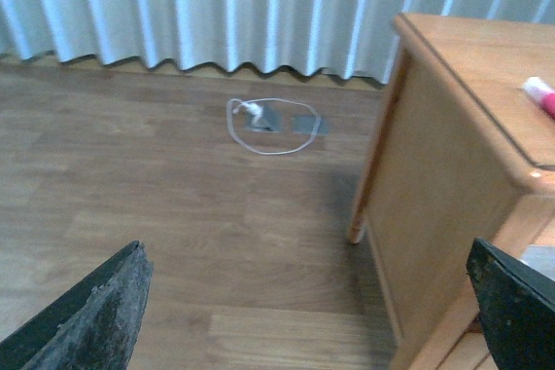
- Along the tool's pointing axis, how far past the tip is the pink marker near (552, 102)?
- 10.5 in
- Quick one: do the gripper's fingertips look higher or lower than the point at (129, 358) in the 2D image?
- higher
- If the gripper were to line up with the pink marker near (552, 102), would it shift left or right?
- right
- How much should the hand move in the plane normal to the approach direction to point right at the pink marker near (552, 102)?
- 10.1 in to the right, 1.9 in down
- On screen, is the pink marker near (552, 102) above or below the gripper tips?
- above
